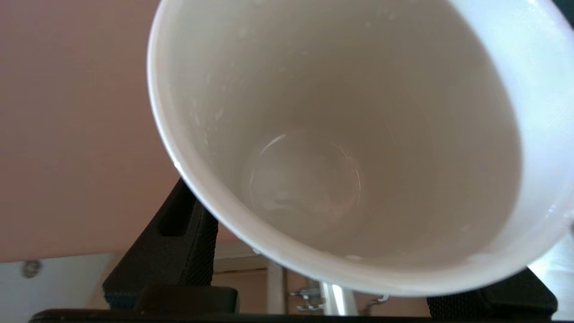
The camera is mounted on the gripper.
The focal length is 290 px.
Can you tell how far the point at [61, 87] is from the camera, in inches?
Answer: About 12.3 in.
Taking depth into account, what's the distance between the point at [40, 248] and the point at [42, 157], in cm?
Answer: About 17.6 cm.
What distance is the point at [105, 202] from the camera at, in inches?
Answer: Somewhere near 16.2 in.
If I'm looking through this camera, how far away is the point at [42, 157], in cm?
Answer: Its depth is about 36.0 cm.
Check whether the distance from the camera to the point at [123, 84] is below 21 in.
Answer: yep
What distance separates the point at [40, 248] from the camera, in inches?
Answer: Around 17.4 in.
